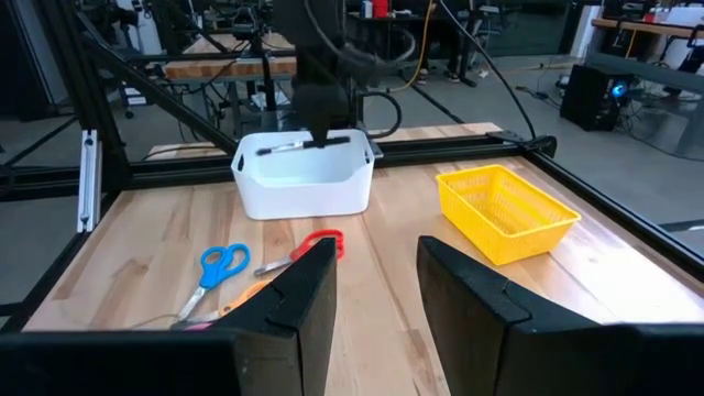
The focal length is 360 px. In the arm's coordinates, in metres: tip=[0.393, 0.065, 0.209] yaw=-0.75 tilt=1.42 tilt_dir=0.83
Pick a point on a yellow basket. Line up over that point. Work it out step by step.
Yellow basket: at (512, 219)
Where the gripper would land: below the picture
Error right in the picture ≈ 0.203 m
Error up in the picture ≈ 0.334 m
Picture right, in the arm's axes = (cos(yaw), sin(yaw)) = (cos(-0.75), sin(-0.75)) = (0.732, -0.682)
Picture up, in the arm's axes = (-sin(yaw), cos(yaw)) = (0.682, 0.732)
Move = error right × picture right + error up × picture up = 0.203 × (0.732, -0.682) + 0.334 × (0.682, 0.732) = (0.376, 0.106) m
Target = tip + move = (0.393, 0.065) + (0.376, 0.106) = (0.769, 0.171) m
Distance to move = √(0.376² + 0.106²) = 0.391 m
Lined up to begin with (within 0.02 m)? 0.391 ≥ 0.02, so no
